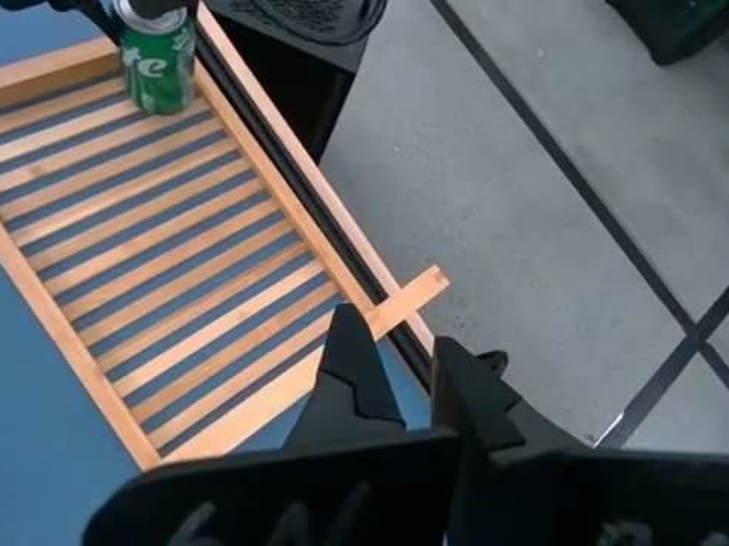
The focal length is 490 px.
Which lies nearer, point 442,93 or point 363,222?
point 363,222

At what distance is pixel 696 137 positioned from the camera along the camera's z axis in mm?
2065

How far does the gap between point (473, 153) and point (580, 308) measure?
0.634 m

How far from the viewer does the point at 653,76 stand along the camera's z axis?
2114mm

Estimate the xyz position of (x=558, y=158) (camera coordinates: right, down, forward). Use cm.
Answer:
(71.3, -42.1, 178.8)

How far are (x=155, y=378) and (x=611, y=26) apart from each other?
243.1 cm

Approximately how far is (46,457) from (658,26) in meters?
2.571

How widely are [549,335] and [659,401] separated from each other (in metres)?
0.455

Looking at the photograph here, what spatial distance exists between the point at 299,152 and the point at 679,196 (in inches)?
75.69

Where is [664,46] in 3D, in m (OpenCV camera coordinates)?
(1.309, -0.992, 2.088)

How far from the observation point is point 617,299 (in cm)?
166.2

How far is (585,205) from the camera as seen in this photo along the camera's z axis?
1.757 m

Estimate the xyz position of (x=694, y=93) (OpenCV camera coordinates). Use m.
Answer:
(1.495, -0.815, 2.158)

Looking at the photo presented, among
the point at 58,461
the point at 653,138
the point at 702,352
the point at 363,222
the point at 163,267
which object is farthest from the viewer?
the point at 653,138

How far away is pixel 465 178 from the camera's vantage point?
1638 millimetres

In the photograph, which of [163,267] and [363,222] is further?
[363,222]

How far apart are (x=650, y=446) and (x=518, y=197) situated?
90.9 centimetres

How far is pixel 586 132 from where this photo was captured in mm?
1876

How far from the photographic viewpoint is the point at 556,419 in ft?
4.764

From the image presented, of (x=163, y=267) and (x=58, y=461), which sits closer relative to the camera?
(x=58, y=461)

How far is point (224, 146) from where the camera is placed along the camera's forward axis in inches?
20.54

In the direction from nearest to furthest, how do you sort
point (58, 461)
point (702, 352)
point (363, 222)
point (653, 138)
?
point (58, 461) → point (363, 222) → point (702, 352) → point (653, 138)

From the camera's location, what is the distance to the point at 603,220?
175.7 cm
